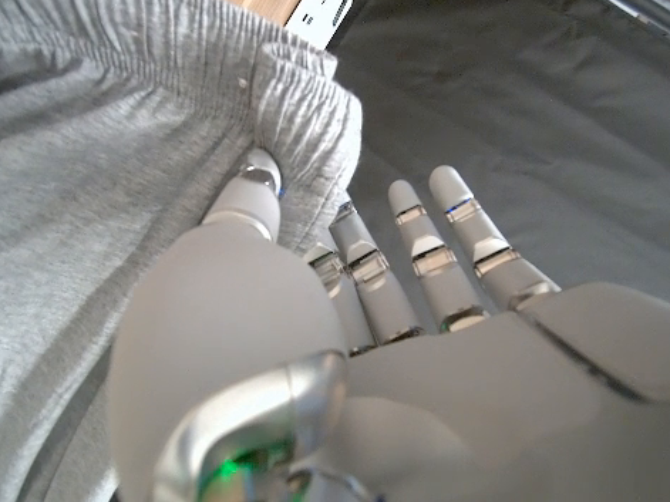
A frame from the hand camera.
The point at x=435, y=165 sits 52.6 centimetres from the camera.
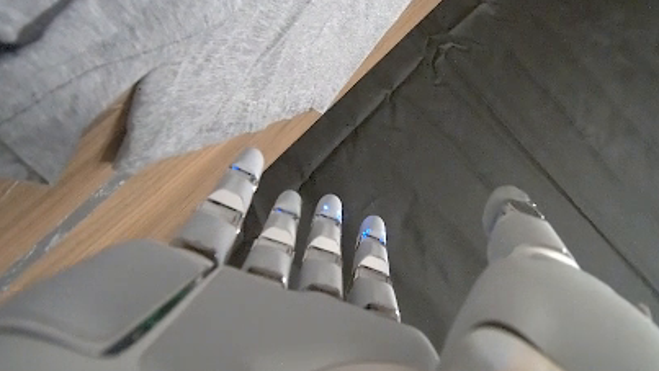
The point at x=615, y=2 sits 64.2 centimetres from the camera.
